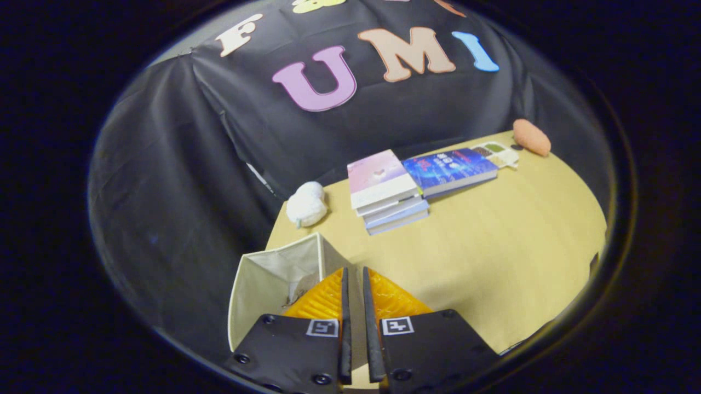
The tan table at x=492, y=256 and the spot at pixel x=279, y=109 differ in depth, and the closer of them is the tan table at x=492, y=256.
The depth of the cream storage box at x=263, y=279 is 32.5cm.
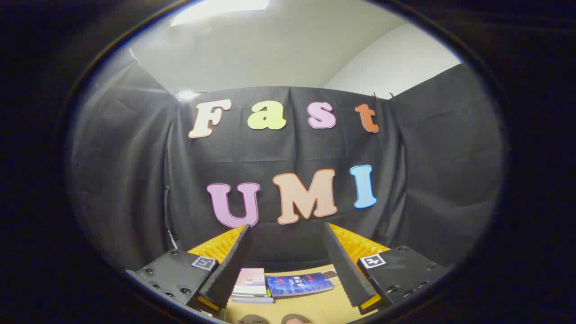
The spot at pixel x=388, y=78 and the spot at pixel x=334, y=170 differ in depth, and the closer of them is the spot at pixel x=334, y=170.
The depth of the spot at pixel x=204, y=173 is 79.0cm.
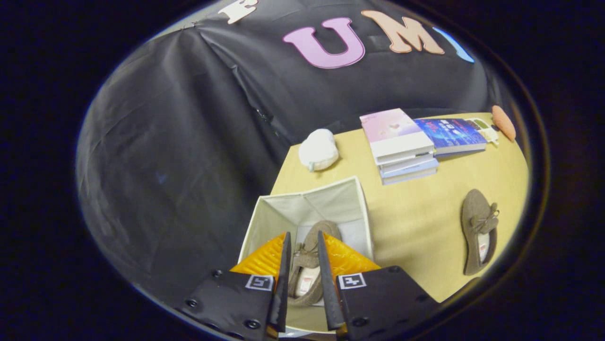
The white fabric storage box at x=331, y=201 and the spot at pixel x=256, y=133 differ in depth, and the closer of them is the white fabric storage box at x=331, y=201.
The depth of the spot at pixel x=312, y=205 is 29.1cm.
